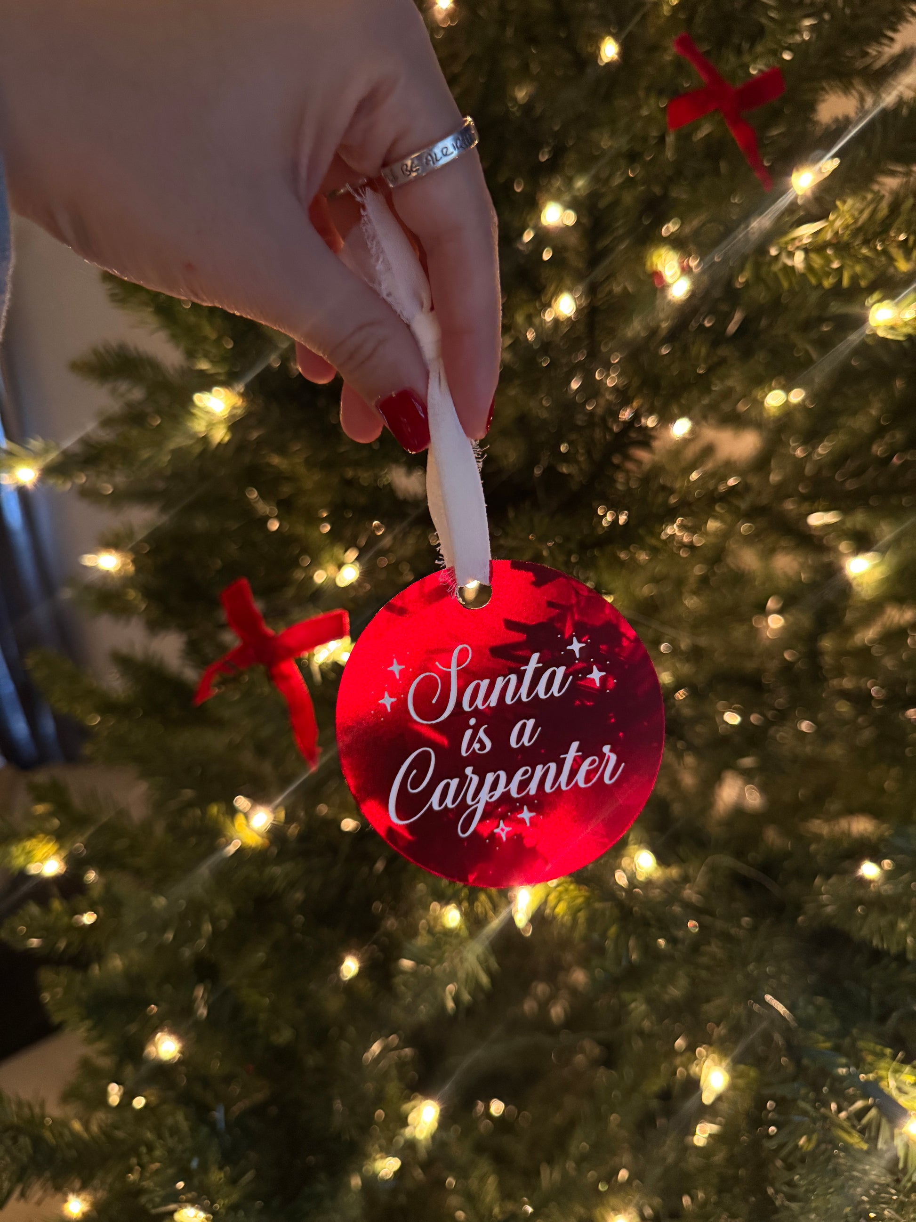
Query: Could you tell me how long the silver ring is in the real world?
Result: 21 mm.
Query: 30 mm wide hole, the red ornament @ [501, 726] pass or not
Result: No.
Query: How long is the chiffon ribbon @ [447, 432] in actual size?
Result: 79 mm.
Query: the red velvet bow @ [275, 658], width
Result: 51 mm.
